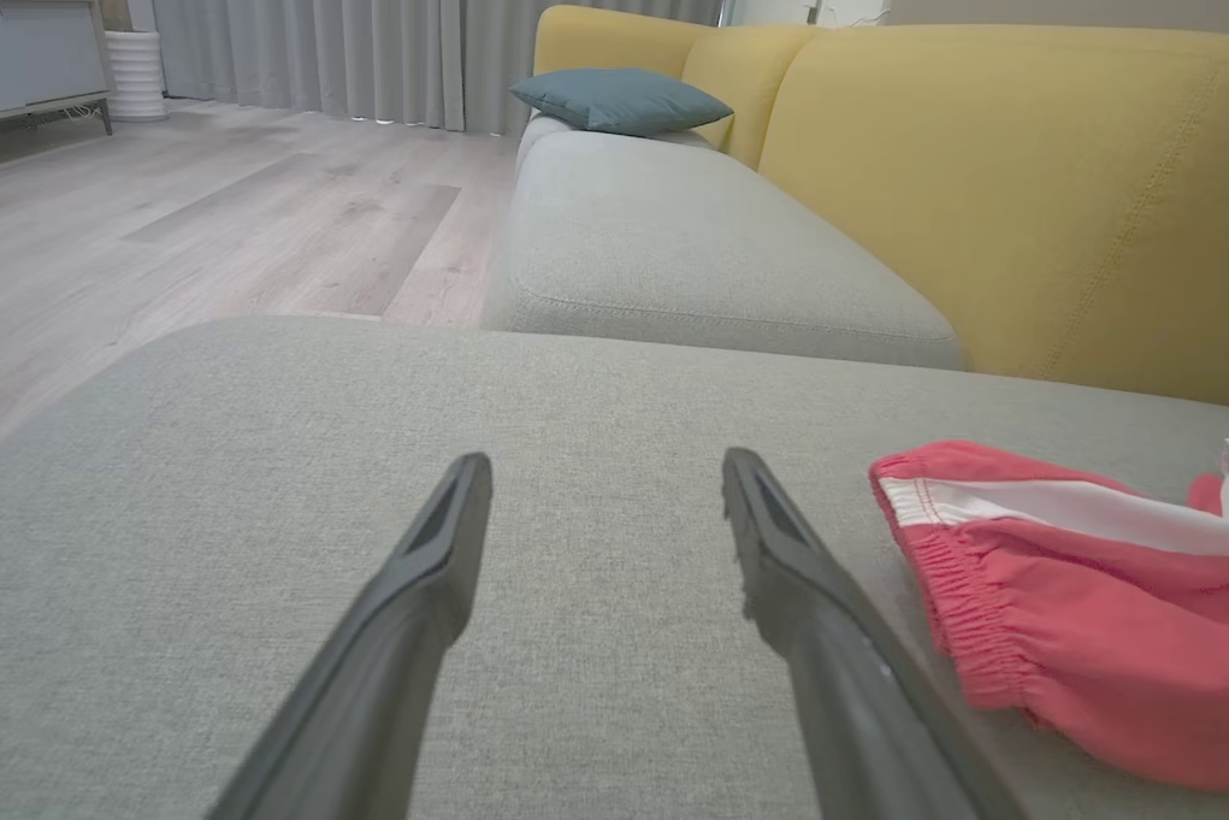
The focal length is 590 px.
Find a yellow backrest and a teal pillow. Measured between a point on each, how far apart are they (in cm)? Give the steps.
Yellow backrest: at (1103, 180), depth ≈ 57.3 cm
Teal pillow: at (632, 101), depth ≈ 155.7 cm
Offset in the image plane ≈ 73.9 cm
Depth offset = 155.7 - 57.3 = 98.4 cm
Total distance = √(offset in the image plane² + depth offset²) = √(73.9² + 98.4²) = 123.1 cm
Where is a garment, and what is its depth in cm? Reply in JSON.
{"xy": [1135, 617], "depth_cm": 19.4}
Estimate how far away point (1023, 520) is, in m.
0.21
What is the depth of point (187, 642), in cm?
20.2
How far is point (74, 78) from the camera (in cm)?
207.3
